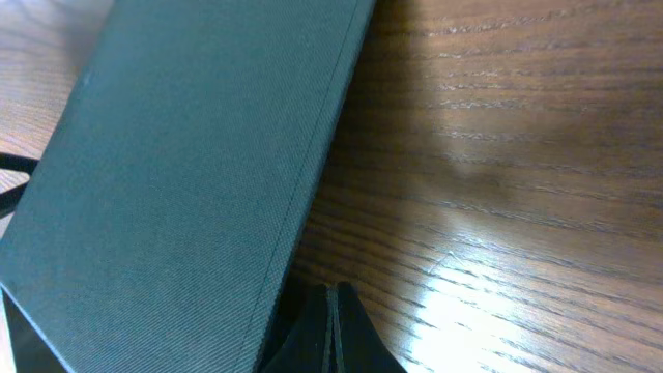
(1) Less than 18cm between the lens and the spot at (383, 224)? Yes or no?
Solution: yes
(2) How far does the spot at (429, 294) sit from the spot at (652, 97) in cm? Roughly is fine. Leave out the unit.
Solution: 9
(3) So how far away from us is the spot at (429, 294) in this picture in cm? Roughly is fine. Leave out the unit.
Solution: 12
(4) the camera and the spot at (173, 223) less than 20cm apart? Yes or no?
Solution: yes
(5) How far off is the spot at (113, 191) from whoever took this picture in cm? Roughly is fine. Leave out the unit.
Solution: 14
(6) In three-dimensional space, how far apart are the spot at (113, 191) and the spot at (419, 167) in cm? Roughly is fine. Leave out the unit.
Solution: 13
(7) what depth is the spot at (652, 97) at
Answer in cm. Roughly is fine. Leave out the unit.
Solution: 8
